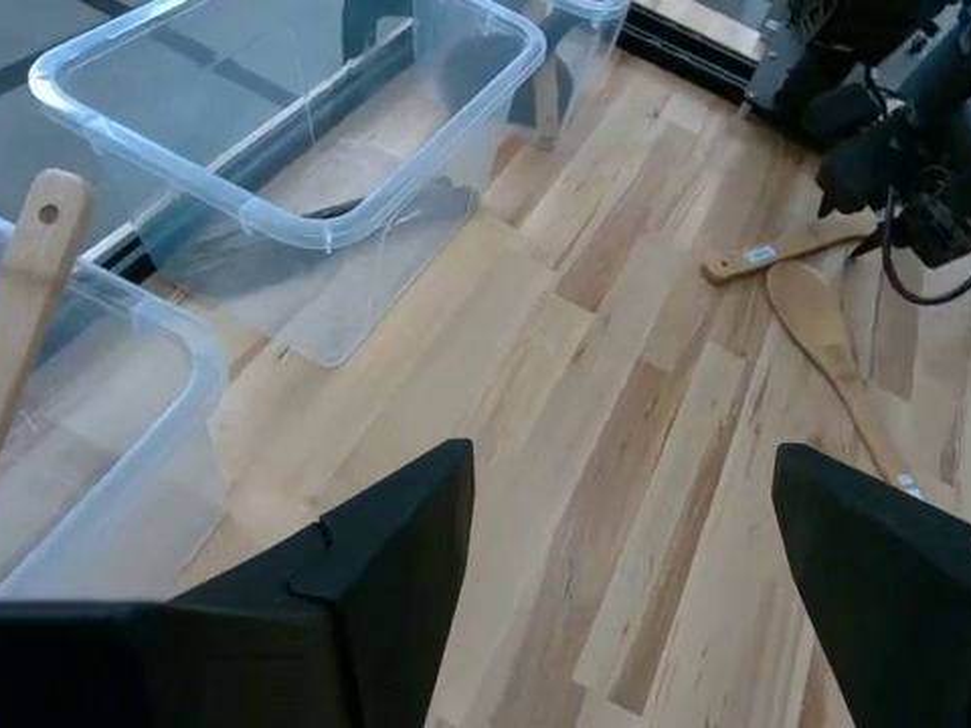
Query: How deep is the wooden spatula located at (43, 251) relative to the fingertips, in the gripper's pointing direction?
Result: About 15.9 cm.
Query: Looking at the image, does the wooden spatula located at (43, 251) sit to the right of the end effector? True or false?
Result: False.
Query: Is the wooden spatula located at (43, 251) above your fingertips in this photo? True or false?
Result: True.
